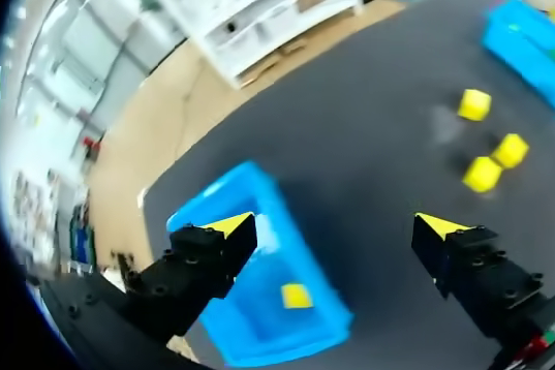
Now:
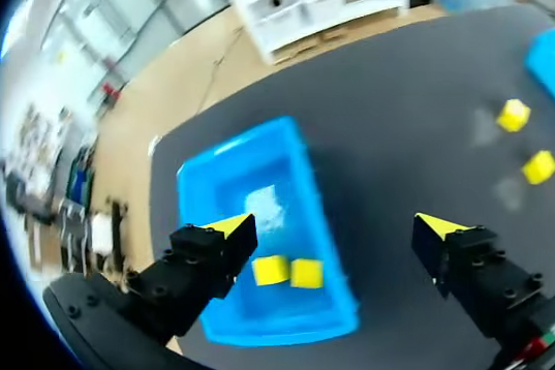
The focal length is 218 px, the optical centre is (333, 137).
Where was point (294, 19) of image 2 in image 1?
[252, 39]
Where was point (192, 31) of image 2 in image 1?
[157, 69]
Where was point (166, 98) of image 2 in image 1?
[146, 142]
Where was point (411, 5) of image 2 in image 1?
[366, 1]
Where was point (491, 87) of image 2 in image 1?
[450, 77]
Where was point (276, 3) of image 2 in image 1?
[231, 28]
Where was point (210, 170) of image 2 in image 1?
[194, 218]
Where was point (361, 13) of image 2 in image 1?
[317, 20]
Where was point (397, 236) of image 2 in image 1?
[375, 248]
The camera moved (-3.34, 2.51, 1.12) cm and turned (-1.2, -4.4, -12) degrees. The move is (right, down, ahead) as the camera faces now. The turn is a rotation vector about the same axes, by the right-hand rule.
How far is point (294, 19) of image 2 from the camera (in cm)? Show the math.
In image 1: (252, 39)
Lens distortion: too large to triangulate
Depth ≈ 127.9 cm
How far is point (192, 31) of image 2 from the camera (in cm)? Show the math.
In image 1: (157, 69)
Lens distortion: too large to triangulate
Depth ≈ 217.9 cm
